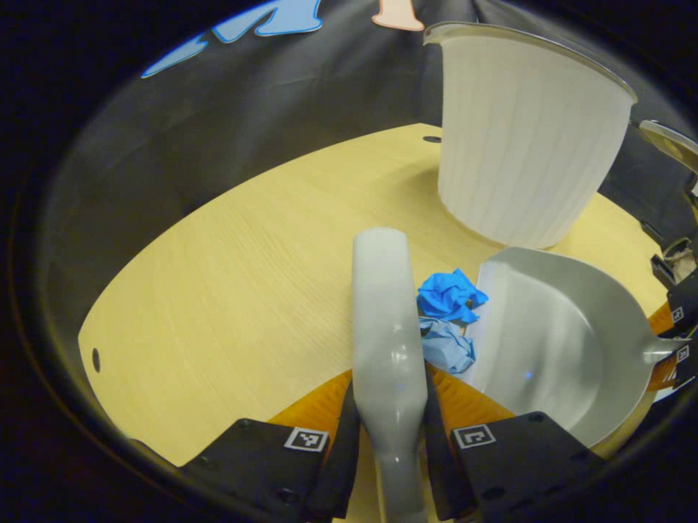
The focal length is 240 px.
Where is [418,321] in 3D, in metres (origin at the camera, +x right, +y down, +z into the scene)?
(0.039, 0.039, 0.125)

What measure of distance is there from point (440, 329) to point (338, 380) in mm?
86

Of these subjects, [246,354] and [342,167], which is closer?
[246,354]

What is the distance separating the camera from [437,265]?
234mm

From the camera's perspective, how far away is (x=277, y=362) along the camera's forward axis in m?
0.186

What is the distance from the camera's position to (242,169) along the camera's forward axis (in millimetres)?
401

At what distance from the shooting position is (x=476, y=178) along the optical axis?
0.196 meters

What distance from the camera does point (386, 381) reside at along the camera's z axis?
0.099 m

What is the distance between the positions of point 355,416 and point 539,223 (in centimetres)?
25.4

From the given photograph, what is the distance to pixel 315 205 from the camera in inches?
12.91

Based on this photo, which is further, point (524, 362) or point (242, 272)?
point (242, 272)

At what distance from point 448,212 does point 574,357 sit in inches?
10.25

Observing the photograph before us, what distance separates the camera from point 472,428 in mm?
55

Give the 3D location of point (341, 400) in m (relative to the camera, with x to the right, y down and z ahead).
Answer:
(-0.007, 0.081, 0.100)

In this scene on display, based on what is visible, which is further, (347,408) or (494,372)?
(494,372)

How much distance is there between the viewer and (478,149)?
17.1 centimetres

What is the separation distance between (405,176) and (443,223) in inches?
5.49

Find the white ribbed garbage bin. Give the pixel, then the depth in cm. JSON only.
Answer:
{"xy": [518, 145], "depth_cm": 13.4}
